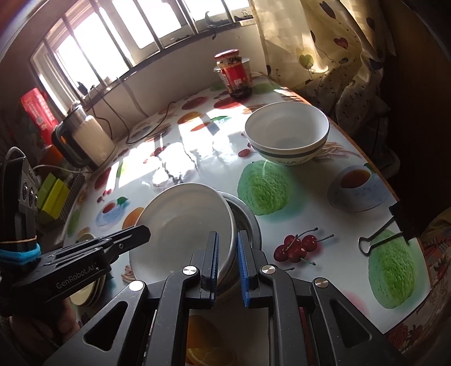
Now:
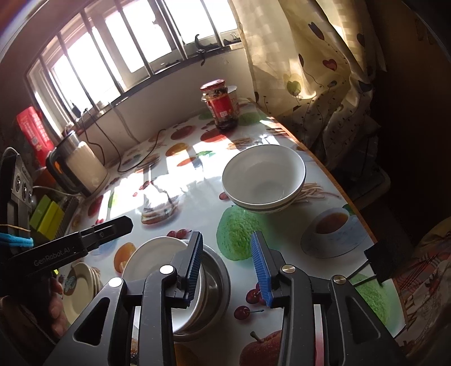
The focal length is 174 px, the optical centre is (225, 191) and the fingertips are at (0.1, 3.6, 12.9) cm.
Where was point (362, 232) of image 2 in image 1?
[385, 190]
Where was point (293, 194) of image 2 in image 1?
[318, 143]
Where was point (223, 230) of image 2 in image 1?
[244, 185]
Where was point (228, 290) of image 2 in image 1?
[259, 240]
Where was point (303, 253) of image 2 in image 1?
[330, 206]
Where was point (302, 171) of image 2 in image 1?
[324, 124]
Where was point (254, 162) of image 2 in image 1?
[275, 116]
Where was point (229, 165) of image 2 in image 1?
[251, 119]
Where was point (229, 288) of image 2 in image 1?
[260, 237]
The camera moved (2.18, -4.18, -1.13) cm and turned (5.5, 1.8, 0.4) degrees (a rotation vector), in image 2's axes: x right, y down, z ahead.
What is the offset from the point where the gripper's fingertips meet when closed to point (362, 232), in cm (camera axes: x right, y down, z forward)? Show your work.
Match in image 1: (385, 190)
Lens distortion: too large to triangulate
Depth ≈ 16.8 cm
Right of the camera ≈ 17.7 cm
Down from the camera ≈ 5.3 cm
Offset = (right, down, depth) - fingertips = (17.7, 5.3, 16.8) - (0.1, 3.6, 12.9) = (17.6, 1.7, 3.9) cm
Between the fingers? no
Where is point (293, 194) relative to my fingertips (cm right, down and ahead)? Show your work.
Match in image 1: (318, 143)
Lens distortion: too large to triangulate
Depth ≈ 18.1 cm
Right of the camera ≈ 7.5 cm
Down from the camera ≈ 0.3 cm
Offset = (right, down, depth) - fingertips = (7.5, 0.3, 18.1) - (0.1, 3.6, 12.9) = (7.4, -3.3, 5.2) cm
Between the fingers? no
